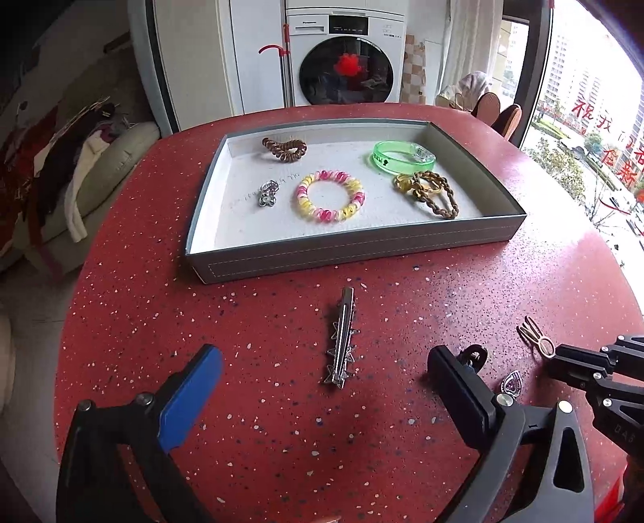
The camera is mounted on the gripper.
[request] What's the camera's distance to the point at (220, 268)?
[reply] 16.2 cm
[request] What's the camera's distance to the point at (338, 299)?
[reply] 16.9 cm
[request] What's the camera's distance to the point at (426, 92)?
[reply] 111.9 cm
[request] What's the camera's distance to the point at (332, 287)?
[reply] 17.5 cm
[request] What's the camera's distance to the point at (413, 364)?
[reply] 14.1 cm
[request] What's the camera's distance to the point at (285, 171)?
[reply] 25.6 cm
